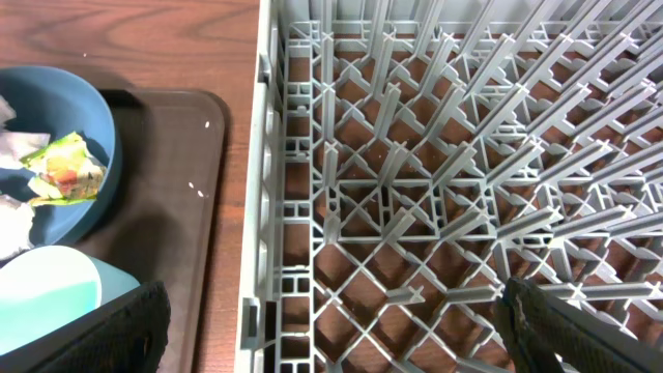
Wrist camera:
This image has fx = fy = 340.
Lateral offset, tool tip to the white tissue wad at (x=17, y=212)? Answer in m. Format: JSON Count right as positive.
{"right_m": -0.275}
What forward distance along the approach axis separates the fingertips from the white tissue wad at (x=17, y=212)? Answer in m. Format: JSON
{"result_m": 0.182}
